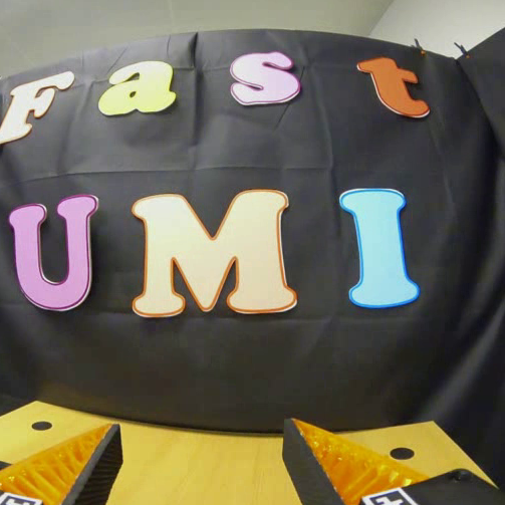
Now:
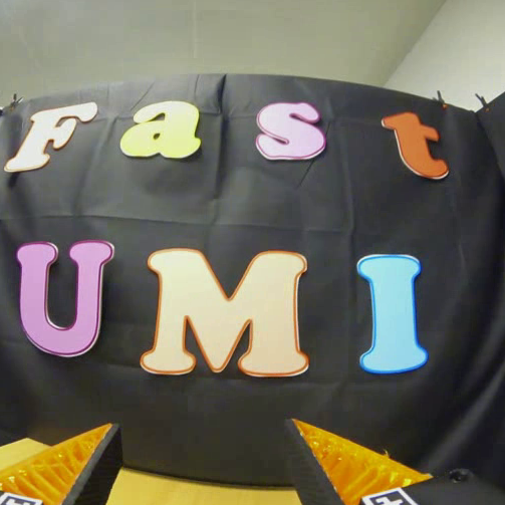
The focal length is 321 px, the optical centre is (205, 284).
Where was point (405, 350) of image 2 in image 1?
[395, 283]
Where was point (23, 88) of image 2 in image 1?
[1, 68]
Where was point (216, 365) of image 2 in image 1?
[205, 305]
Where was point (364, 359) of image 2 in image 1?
[354, 293]
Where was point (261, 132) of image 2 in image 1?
[235, 81]
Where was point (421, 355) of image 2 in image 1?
[412, 289]
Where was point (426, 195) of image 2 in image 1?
[408, 134]
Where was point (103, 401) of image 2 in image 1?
[102, 351]
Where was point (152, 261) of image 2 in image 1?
[136, 209]
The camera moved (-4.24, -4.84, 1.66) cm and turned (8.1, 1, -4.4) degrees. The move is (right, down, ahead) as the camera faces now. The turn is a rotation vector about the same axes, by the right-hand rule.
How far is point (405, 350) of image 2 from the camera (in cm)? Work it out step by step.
In image 1: (395, 283)
Lens distortion: too large to triangulate
Depth by eye ≈ 61.2 cm
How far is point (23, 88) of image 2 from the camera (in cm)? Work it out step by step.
In image 1: (1, 68)
Lens distortion: too large to triangulate
Depth by eye ≈ 201.4 cm
